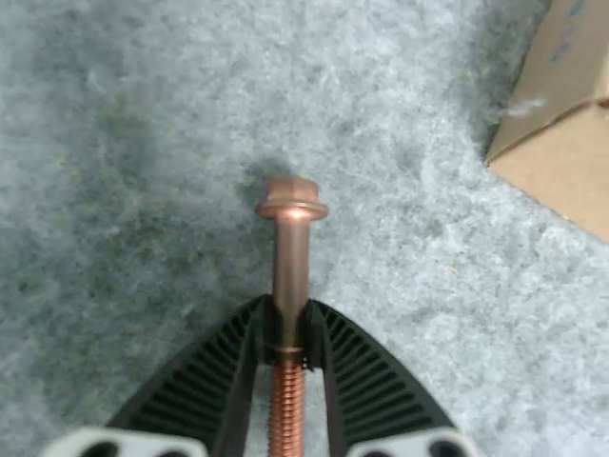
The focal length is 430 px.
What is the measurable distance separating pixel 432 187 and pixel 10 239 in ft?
0.422

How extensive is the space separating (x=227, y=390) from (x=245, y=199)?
0.061 meters

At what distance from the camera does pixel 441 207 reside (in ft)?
0.490

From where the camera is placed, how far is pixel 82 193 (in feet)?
0.399

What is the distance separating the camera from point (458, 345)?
139 mm

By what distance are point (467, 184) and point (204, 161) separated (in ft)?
0.301

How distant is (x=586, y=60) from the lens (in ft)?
0.417

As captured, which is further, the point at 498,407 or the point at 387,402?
the point at 498,407

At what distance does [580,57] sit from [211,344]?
135 millimetres

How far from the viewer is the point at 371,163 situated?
0.147 meters

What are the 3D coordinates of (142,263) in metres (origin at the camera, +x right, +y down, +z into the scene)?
(-0.049, 0.010, 0.121)

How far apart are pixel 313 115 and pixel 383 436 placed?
102 mm

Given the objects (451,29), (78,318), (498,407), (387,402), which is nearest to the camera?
(387,402)

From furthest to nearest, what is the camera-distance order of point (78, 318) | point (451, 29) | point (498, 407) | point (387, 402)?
point (451, 29) > point (498, 407) > point (78, 318) > point (387, 402)

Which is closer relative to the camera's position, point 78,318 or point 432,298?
point 78,318

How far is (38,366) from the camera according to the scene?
0.361 feet

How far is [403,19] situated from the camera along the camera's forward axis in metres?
0.165

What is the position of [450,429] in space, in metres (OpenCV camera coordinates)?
(0.024, 0.036, 0.077)

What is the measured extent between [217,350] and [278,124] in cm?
7.6

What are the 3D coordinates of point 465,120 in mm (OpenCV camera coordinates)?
(56, -41, 161)

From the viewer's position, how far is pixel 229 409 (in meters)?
0.085

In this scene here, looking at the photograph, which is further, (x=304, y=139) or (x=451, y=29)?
(x=451, y=29)

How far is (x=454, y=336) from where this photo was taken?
13.9cm
